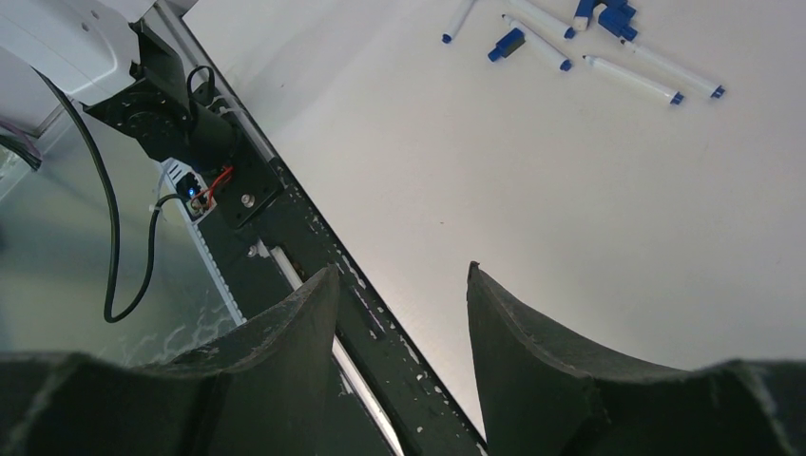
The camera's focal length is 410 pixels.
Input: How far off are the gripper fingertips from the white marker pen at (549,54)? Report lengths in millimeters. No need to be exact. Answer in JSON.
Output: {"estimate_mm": 295}
